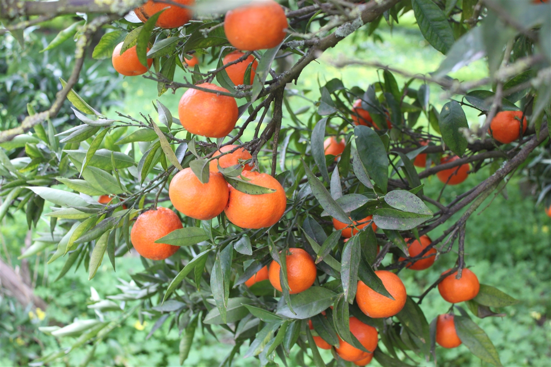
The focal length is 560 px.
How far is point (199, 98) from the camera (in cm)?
57.2
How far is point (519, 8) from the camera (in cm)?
39.0
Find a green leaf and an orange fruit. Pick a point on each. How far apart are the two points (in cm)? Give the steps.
Green leaf: at (350, 268), depth ≈ 61.7 cm
Orange fruit: at (256, 203), depth ≈ 57.1 cm
Gap across the image ≈ 12.4 cm
Depth gap = 61.7 - 57.1 = 4.6 cm
Distance = sqrt(gap across the image^2 + depth gap^2) = sqrt(12.4^2 + 4.6^2) = 13.2 cm
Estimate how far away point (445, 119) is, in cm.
75.2
